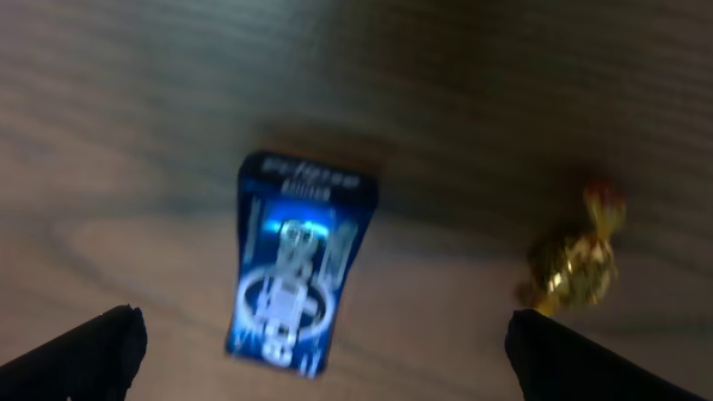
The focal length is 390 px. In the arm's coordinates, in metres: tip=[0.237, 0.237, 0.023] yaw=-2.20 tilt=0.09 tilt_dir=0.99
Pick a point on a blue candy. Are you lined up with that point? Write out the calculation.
Blue candy: pixel (296, 264)
Spot straight below the gripper: (336, 269)
Gap right in the image ~ -0.011 m
Gap up in the image ~ 0.000 m
Image right, in the arm's axes = (cos(yaw), sin(yaw)) = (cos(-2.20), sin(-2.20)) = (-0.589, -0.808)
Image up, in the arm's axes = (-sin(yaw), cos(yaw)) = (0.808, -0.589)
Move = gap right * image right + gap up * image up = -0.011 * (-0.589, -0.808) + 0.000 * (0.808, -0.589) = (0.006, 0.009) m
Goal = tip + move = (0.237, 0.237) + (0.006, 0.009) = (0.243, 0.246) m
Distance to move = sqrt(0.006**2 + 0.009**2) = 0.011 m
Lined up (within 0.02 m)? 0.011 < 0.02, so yes
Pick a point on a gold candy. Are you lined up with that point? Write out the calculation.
Gold candy: pixel (577, 258)
Spot straight below the gripper: (336, 269)
Gap right in the image ~ 0.072 m
Gap up in the image ~ 0.002 m
Image right, in the arm's axes = (cos(yaw), sin(yaw)) = (cos(-2.20), sin(-2.20)) = (-0.589, -0.808)
Image up, in the arm's axes = (-sin(yaw), cos(yaw)) = (0.808, -0.589)
Move = gap right * image right + gap up * image up = 0.072 * (-0.589, -0.808) + 0.002 * (0.808, -0.589) = (-0.041, -0.059) m
Goal = tip + move = (0.237, 0.237) + (-0.041, -0.059) = (0.196, 0.178) m
Distance to move = sqrt((-0.041)**2 + (-0.059)**2) = 0.072 m
Lined up (within 0.02 m)? 0.072 >= 0.02, so no
